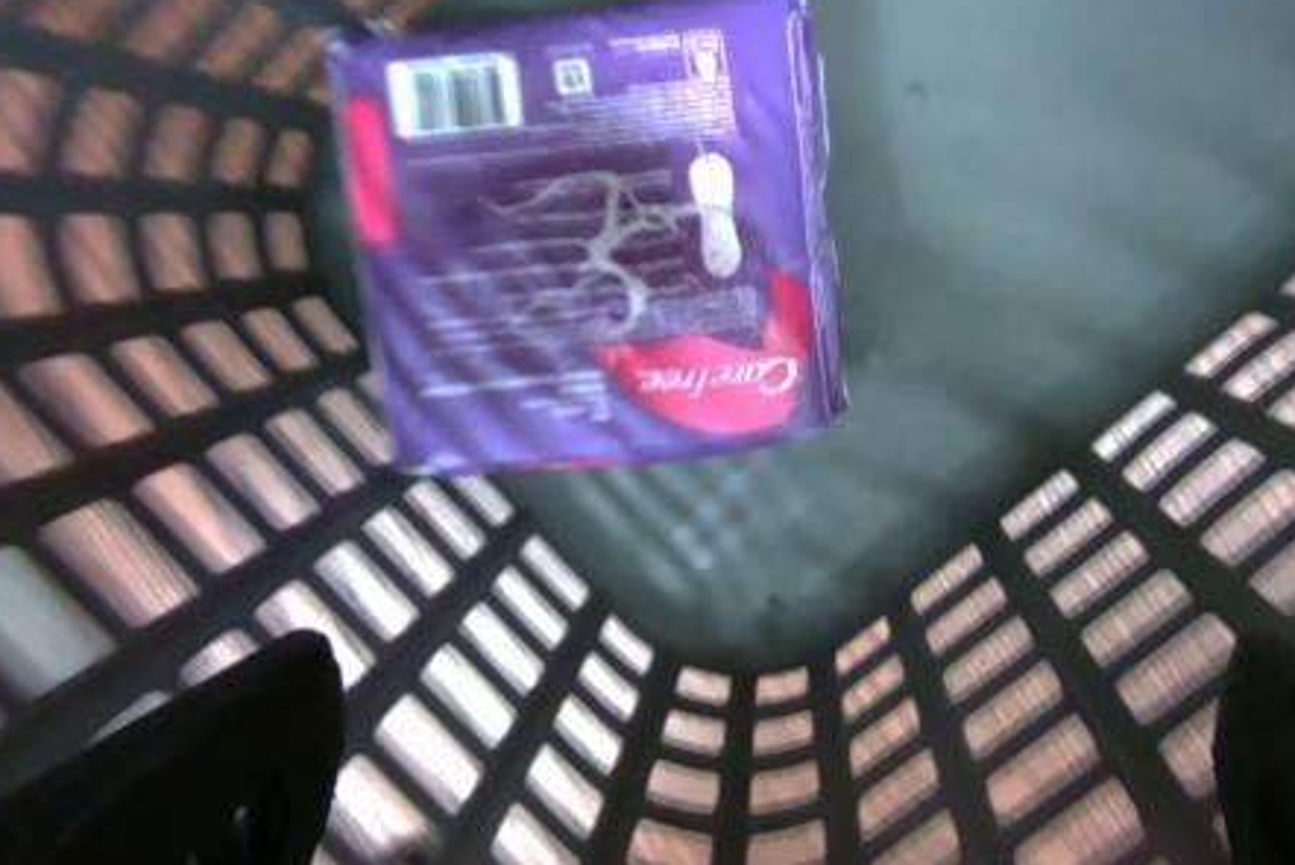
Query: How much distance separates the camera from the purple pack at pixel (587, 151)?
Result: approx. 0.243 m
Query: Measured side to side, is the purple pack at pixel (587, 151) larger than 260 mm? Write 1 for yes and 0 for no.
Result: 0
